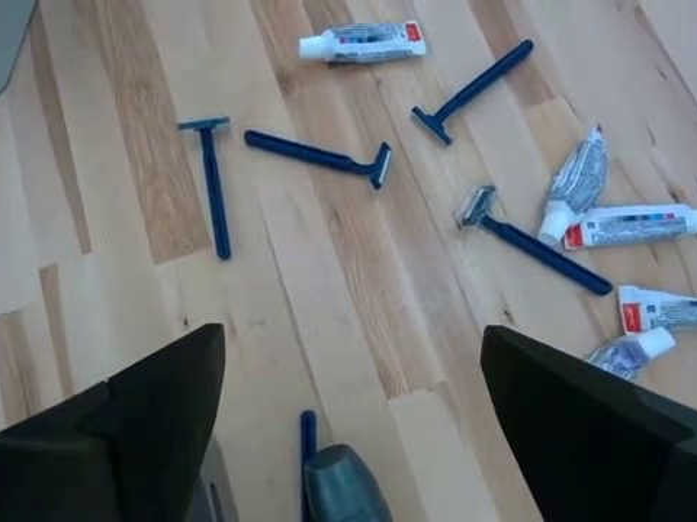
the blue handle located at (259,139) lateral position vs fingertips: Left 5.2 cm.
Image-frame vertical shift to point the gripper at the blue handle located at (259,139): Up.
jaw tips to the dark grey oblong plastic bottle located at (343,490) forward along the gripper's pointing direction: 11.6 cm.
Cam-frame gripper up/down to face the dark grey oblong plastic bottle located at (343,490): Down.
gripper advance to level with the blue handle located at (259,139): 28.6 cm.
